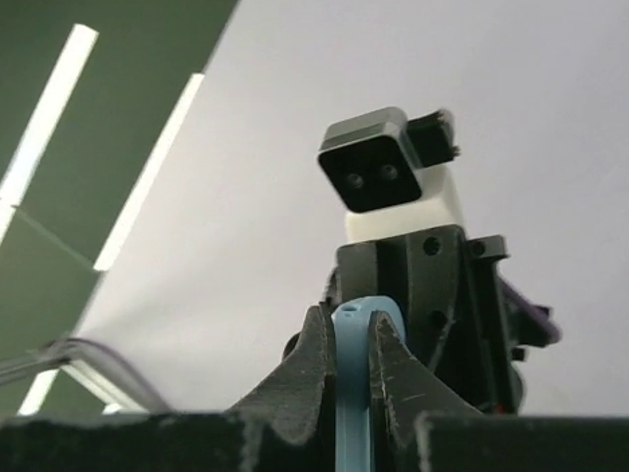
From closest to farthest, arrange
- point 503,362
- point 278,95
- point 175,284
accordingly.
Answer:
point 503,362, point 278,95, point 175,284

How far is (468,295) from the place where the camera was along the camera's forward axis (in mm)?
216

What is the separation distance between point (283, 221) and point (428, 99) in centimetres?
27.0

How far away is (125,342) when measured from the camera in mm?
902

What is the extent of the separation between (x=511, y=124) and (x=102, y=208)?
1464mm

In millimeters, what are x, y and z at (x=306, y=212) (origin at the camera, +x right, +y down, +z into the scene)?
(-10, -33, 776)

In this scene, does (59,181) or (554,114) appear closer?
(554,114)

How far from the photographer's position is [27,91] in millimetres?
1843

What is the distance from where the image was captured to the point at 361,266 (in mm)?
229

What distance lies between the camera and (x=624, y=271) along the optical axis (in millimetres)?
652

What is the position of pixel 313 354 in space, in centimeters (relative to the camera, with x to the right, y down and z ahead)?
(0.0, 2.4, 10.5)

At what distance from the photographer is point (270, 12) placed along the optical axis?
30.38 inches

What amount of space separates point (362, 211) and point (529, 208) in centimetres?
50.6

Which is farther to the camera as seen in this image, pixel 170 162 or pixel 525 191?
pixel 170 162

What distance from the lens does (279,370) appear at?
9.8 centimetres

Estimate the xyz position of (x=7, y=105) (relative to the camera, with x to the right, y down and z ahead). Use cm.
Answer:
(-102.7, -43.6, 187.3)

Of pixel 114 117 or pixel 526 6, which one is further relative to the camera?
pixel 114 117

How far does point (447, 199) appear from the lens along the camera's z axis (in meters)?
0.241

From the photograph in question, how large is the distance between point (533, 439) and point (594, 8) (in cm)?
77.0

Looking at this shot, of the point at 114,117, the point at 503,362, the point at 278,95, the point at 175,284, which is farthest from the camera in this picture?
the point at 114,117

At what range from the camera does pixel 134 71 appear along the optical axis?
1.719 m

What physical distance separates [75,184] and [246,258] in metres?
1.232

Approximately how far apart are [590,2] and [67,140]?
1.642m
